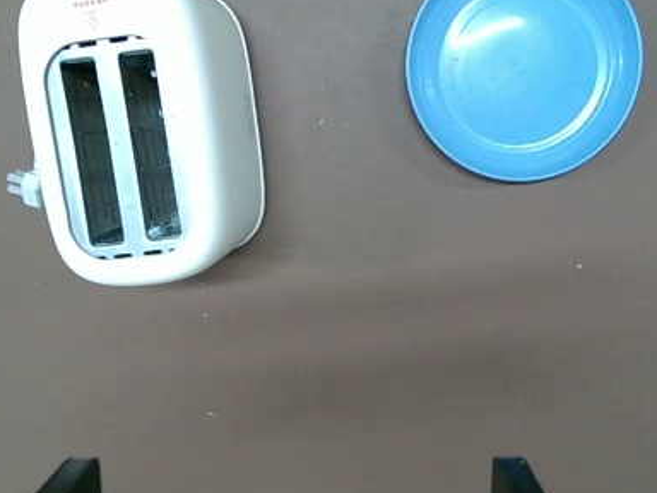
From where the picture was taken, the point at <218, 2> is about 0.541m away.
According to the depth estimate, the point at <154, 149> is 0.476m from the camera.
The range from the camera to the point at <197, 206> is 0.452m.
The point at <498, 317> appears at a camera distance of 0.617m.
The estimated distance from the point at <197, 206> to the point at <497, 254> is 0.290m.
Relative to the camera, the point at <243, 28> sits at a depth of 0.585m.
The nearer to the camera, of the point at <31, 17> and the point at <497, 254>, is the point at <31, 17>.
